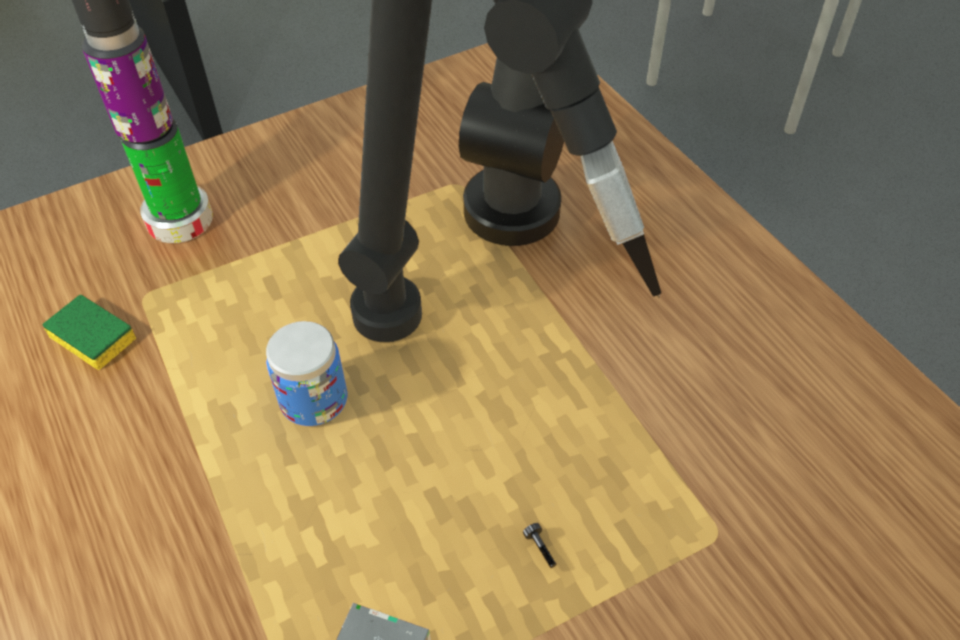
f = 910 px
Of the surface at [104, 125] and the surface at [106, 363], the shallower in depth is the surface at [106, 363].
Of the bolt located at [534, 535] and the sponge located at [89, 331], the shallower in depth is the bolt.
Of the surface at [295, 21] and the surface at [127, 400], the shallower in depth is the surface at [127, 400].
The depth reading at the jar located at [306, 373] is 0.922m.
